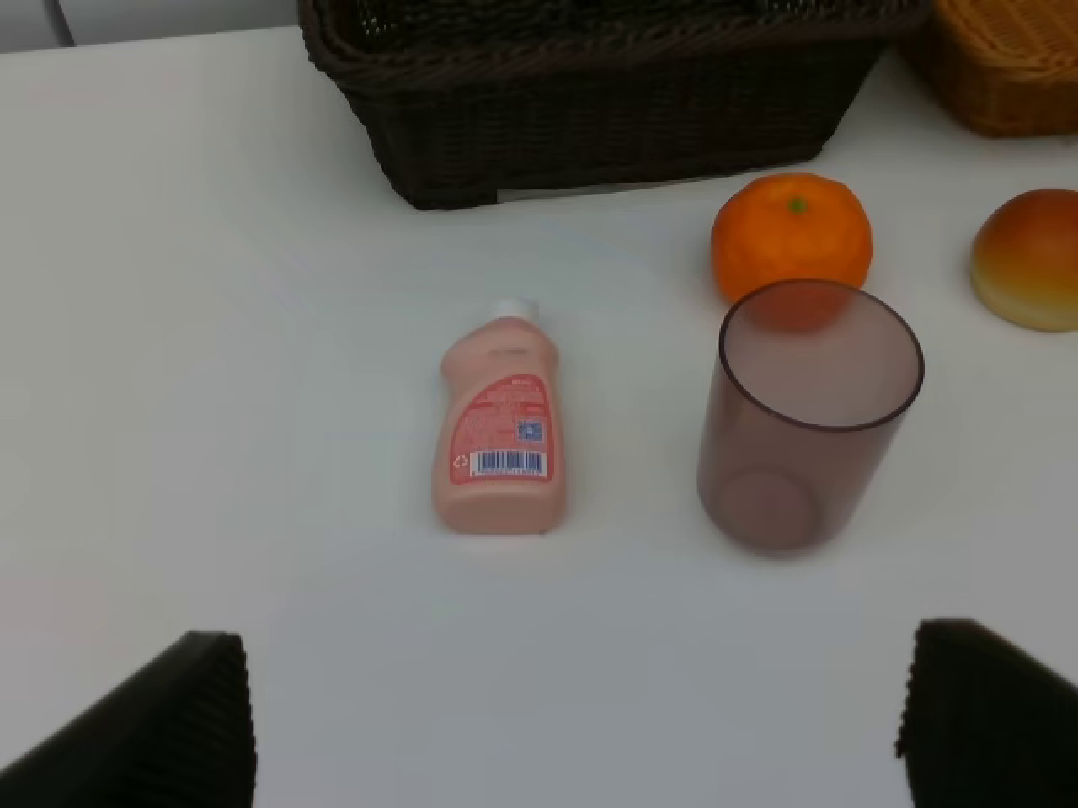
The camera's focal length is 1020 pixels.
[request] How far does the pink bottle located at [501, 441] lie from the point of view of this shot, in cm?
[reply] 41.0 cm
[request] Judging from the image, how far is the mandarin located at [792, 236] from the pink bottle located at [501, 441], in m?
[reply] 0.164 m
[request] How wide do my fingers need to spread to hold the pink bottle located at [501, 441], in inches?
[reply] 1.9 in
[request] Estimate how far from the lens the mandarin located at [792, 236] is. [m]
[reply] 0.458 m
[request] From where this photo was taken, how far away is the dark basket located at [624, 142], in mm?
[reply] 514 mm
